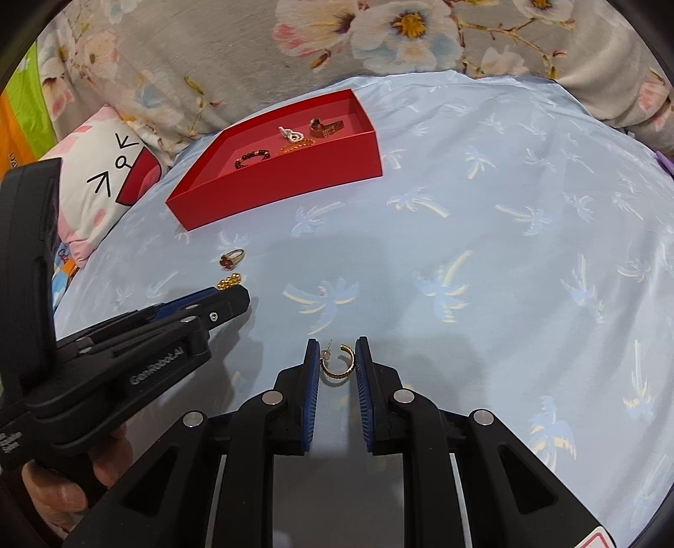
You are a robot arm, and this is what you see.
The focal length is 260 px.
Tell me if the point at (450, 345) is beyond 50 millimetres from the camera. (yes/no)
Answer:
Yes
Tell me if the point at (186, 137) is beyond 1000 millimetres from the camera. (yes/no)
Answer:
No
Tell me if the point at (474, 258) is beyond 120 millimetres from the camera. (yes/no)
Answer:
Yes
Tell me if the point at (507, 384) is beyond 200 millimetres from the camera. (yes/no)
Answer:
No
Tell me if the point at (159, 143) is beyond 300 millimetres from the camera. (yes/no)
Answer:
Yes
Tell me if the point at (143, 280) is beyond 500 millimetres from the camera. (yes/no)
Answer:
No
